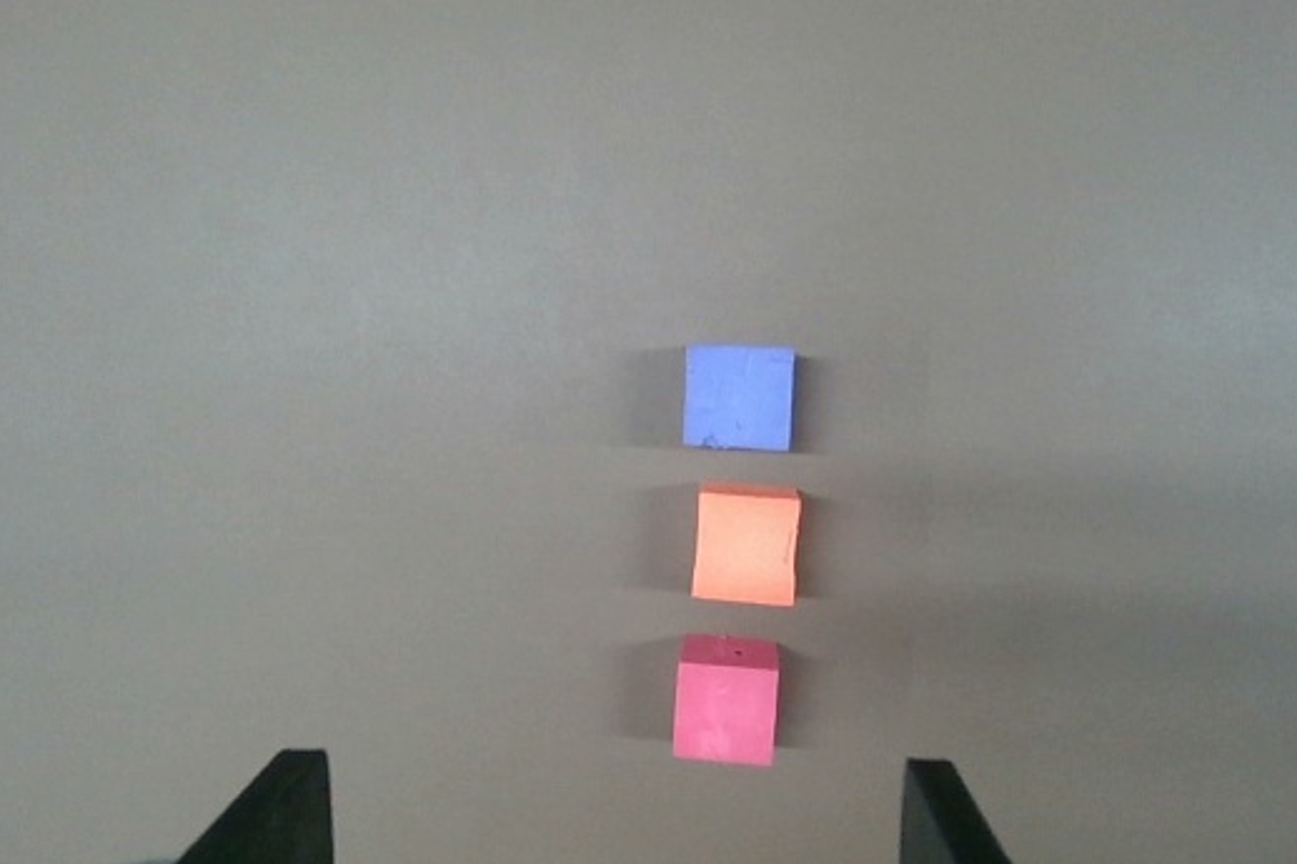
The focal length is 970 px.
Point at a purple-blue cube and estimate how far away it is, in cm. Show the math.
Pixel: (734, 396)
Edge pixels: (685, 395), (795, 400)
Apparent size = √((795 − 685)² + (400 − 395)²) = 110 px
Physical size ≈ 6.3 cm
Depth = focal length × physical size ÷ apparent size = 970 × 6.3 ÷ 110 = 55.6 cm
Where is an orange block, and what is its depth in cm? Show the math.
Pixel: (747, 547)
Edge pixels: (742, 602), (751, 487)
Apparent size = √((751 − 742)² + (602 − 487)²) = 115 px
Physical size ≈ 6.8 cm
Depth = focal length × physical size ÷ apparent size = 970 × 6.8 ÷ 115 = 57.4 cm
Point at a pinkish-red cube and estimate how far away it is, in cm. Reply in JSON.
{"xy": [727, 702], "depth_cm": 57.8}
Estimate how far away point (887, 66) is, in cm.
59.8
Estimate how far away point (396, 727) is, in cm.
65.3
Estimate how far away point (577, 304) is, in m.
0.622
